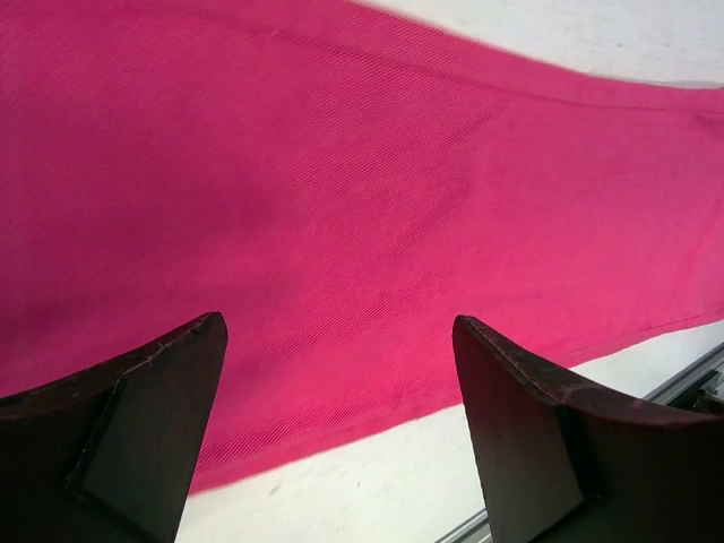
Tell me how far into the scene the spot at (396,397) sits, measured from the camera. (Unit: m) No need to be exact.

0.28

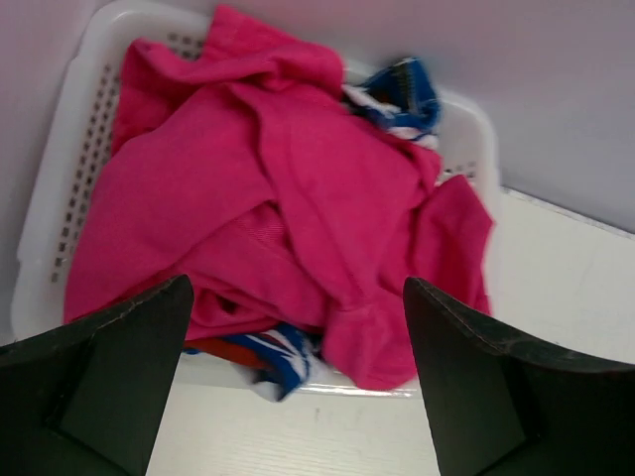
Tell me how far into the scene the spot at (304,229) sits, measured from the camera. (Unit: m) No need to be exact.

0.26

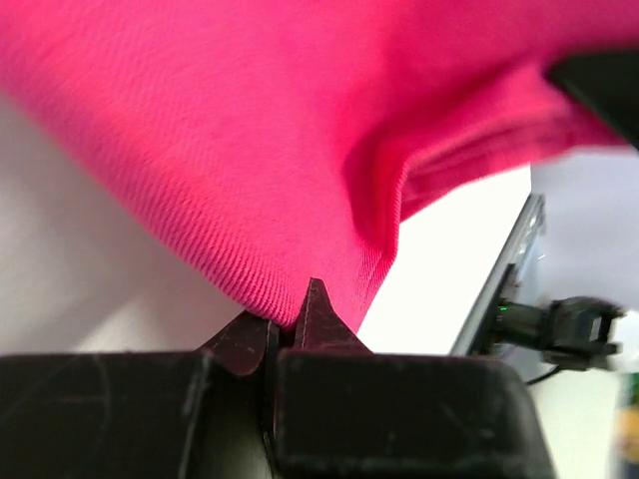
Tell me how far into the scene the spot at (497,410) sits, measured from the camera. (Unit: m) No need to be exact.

0.03

